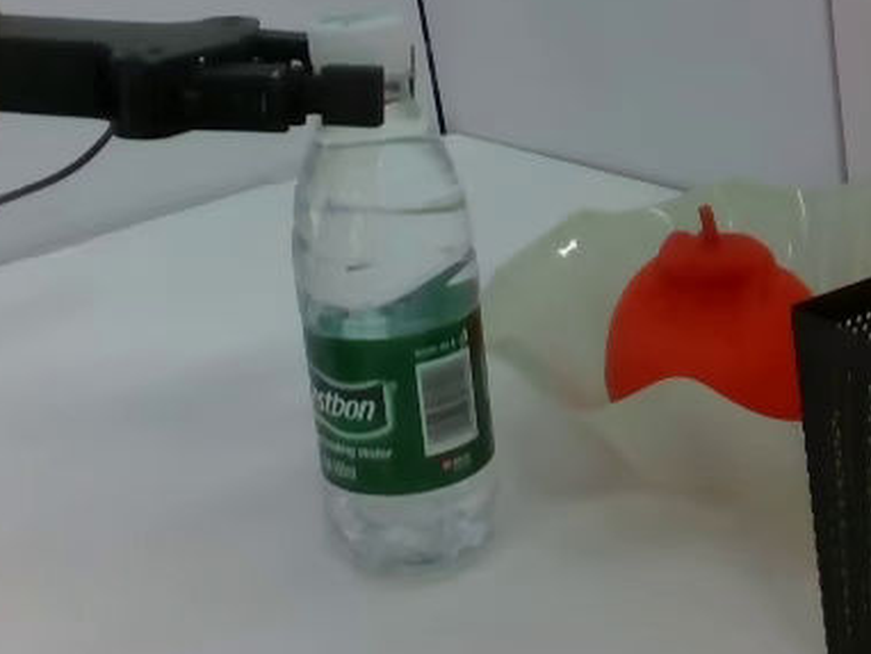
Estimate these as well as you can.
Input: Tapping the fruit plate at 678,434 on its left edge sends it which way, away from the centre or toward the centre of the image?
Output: away from the centre
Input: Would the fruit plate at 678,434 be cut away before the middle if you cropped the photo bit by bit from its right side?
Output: yes
